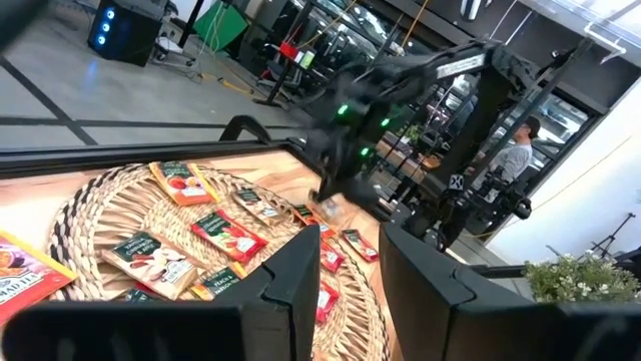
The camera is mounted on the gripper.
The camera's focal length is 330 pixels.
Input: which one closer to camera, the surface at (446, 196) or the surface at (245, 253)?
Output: the surface at (245, 253)
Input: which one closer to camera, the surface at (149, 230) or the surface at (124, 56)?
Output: the surface at (149, 230)
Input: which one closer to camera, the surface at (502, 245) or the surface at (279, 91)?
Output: the surface at (502, 245)
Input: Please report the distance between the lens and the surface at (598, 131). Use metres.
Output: 3.25 m
